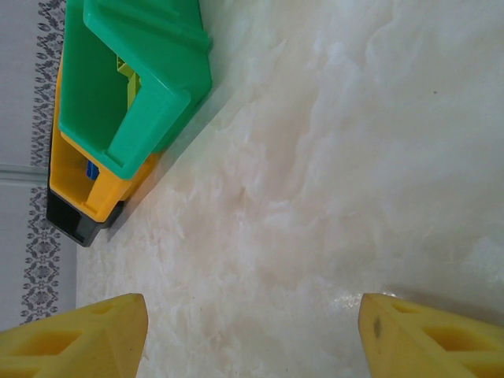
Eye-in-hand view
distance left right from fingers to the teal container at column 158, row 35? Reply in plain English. Compared with the fingertips, the teal container at column 158, row 35 sits off to the side by 5.7 cm to the left.
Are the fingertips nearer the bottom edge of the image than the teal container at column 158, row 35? Yes.
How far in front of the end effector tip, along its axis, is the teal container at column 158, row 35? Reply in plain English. The teal container at column 158, row 35 lies ahead of the gripper tips, along the gripper axis, by 14.2 cm.
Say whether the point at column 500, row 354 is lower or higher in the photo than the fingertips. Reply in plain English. In the photo, the point at column 500, row 354 appears lower than the fingertips.
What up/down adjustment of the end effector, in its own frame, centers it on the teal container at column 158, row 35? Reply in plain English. For the arm to point straight at the teal container at column 158, row 35, its up/down shift in the gripper's own frame is 7.7 cm up.
